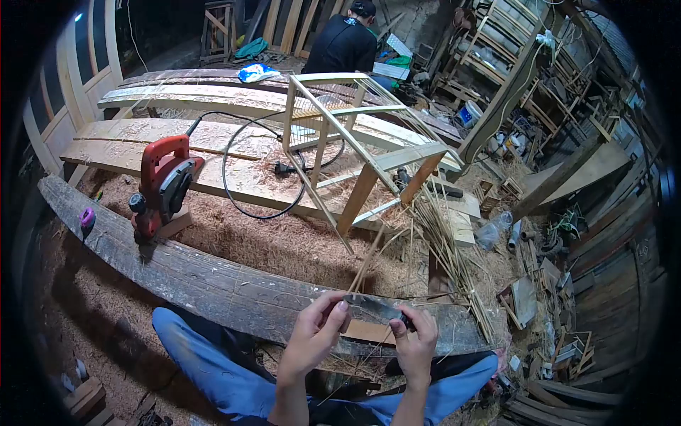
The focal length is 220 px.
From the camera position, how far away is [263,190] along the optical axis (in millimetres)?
507

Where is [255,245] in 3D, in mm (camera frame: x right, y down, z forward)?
(-335, 114, 802)

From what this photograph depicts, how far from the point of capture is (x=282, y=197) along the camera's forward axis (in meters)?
0.509

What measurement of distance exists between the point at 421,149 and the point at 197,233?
850mm

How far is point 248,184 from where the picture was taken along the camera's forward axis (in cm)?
50.5

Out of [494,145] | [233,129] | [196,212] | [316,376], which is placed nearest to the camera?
[316,376]

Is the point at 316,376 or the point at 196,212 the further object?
the point at 196,212

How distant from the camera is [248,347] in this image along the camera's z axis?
2.248 feet

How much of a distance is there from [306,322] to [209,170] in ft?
1.537

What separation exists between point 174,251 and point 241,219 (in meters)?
0.465

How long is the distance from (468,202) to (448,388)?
1.986ft

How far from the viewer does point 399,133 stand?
2.554 ft

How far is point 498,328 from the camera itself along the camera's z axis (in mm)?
446

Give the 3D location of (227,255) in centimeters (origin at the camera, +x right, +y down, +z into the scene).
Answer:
(-43.8, 15.2, 74.9)

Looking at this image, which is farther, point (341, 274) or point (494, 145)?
point (494, 145)

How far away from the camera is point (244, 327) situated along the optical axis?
1.073ft

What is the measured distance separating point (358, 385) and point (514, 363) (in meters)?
1.384

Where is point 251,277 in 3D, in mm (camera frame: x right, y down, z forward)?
(-173, 118, 382)

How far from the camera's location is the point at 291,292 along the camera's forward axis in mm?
389

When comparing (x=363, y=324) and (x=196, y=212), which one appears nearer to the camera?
(x=363, y=324)

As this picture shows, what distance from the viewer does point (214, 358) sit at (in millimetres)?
298

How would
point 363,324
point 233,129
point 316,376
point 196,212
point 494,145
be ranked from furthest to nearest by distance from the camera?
point 494,145
point 196,212
point 233,129
point 316,376
point 363,324

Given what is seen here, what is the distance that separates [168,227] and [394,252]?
1.087m
